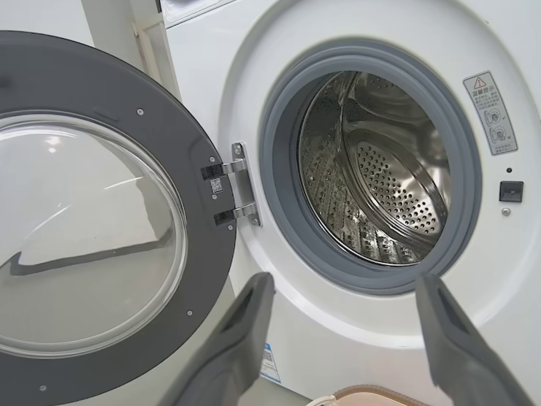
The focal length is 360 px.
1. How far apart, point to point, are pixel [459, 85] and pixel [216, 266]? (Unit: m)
Approximately 0.430 m.
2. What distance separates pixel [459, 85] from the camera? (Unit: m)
Approximately 0.354 m.
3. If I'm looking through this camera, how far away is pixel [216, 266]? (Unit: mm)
Approximately 597 mm.
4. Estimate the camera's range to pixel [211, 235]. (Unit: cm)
Approximately 58.8 cm.
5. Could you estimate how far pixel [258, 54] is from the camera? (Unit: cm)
Approximately 52.9 cm.
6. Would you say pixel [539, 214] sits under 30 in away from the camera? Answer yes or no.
Yes.
